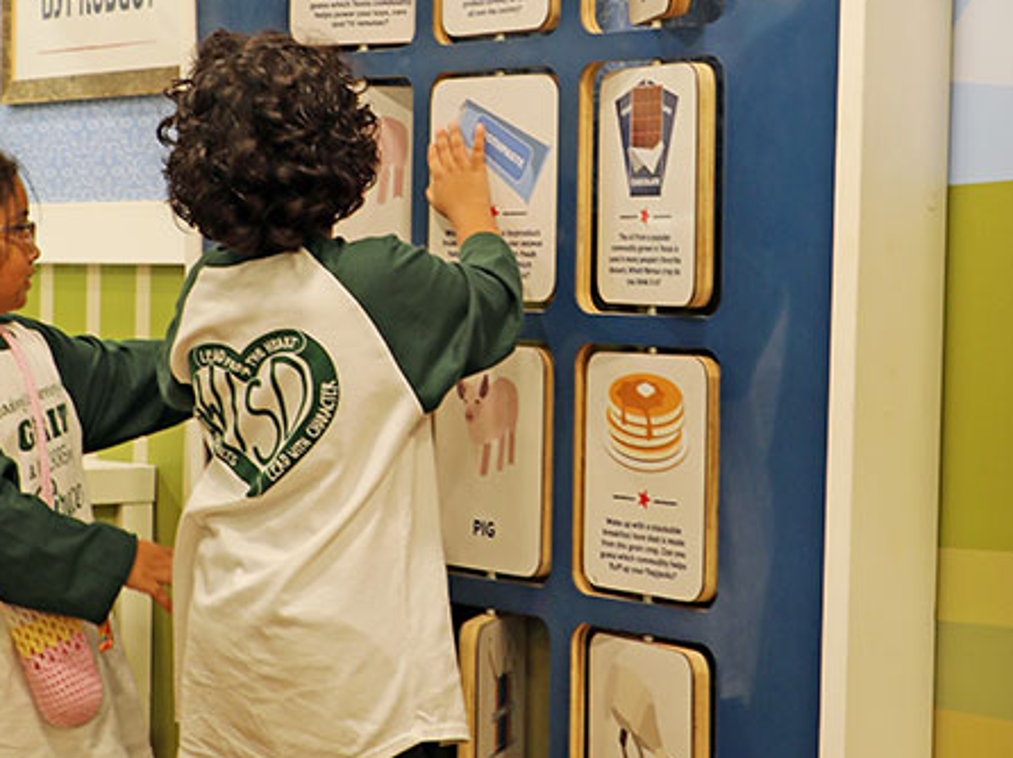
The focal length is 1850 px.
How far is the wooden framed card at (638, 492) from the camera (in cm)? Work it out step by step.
Endpoints: (650, 351), (644, 601)
Physical size ≈ 26.7 cm
Size in the image = √((650 − 644)² + (601 − 351)²) = 250 px
Depth = focal length × physical size ÷ size in the image = 1850 × 26.7 ÷ 250 = 197.6 cm
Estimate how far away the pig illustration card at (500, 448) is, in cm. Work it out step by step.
Endpoints: (521, 345), (521, 580)
Physical size ≈ 26.7 cm
Size in the image = 580 − 345 = 235 px
Depth = focal length × physical size ÷ size in the image = 1850 × 26.7 ÷ 235 = 210.2 cm
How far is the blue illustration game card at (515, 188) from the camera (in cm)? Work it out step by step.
Endpoints: (531, 72), (531, 308)
Physical size ≈ 26.5 cm
Size in the image = 308 − 72 = 236 px
Depth = focal length × physical size ÷ size in the image = 1850 × 26.5 ÷ 236 = 207.7 cm
